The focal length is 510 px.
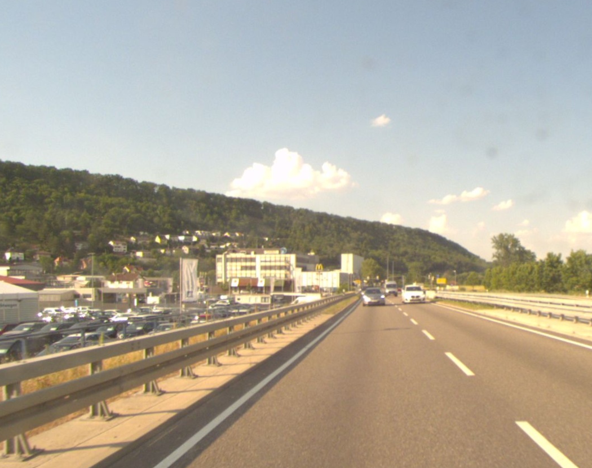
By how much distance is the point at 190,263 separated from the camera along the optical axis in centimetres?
5119

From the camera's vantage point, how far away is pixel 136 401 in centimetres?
744

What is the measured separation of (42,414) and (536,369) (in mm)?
7362

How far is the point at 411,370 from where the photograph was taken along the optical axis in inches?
351

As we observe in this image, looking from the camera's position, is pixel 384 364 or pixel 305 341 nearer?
pixel 384 364

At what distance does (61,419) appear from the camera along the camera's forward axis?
16.5 ft

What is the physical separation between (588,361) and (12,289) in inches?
2184

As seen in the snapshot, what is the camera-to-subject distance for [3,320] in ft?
168

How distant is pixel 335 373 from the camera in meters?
9.61

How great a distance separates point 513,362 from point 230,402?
5.40 meters

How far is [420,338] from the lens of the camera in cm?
1405

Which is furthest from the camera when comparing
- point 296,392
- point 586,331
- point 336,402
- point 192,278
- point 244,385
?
point 192,278

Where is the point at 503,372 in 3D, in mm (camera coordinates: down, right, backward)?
(2366, 3645, -8260)

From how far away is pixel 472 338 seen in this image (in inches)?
523

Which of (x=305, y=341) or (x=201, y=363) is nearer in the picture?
(x=201, y=363)

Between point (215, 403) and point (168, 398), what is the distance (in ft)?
2.47

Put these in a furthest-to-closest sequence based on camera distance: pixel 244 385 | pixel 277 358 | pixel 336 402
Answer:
pixel 277 358 > pixel 244 385 > pixel 336 402

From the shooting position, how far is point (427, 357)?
10424mm

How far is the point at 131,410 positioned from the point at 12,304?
51.4m

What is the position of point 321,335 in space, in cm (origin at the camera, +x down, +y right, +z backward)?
(345, 99, -1742)

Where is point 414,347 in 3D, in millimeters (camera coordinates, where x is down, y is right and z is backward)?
(2779, 2993, -12208)

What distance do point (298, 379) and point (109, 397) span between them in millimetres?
4052
